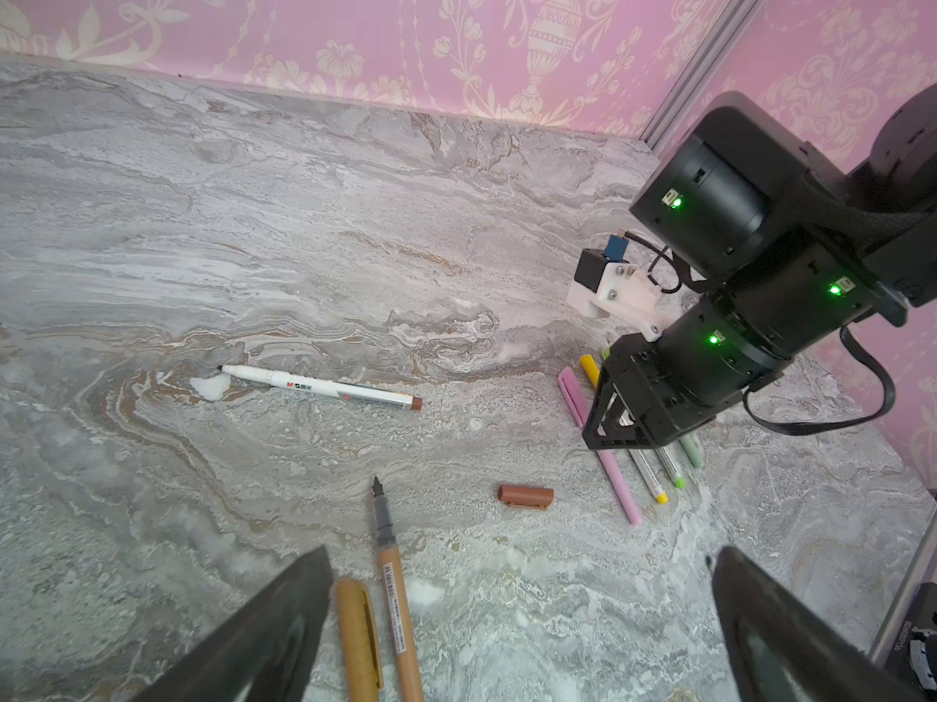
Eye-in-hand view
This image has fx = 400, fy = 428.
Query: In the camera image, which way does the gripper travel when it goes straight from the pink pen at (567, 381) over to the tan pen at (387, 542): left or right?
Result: Left.
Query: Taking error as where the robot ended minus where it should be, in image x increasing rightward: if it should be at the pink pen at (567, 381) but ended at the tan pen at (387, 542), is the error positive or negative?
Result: Negative.
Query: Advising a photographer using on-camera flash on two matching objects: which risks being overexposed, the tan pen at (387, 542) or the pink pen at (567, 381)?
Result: The tan pen.
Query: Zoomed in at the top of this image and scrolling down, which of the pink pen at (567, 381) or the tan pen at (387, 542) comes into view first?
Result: The pink pen.
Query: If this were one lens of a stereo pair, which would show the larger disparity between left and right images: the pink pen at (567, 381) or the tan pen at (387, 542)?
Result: The tan pen.
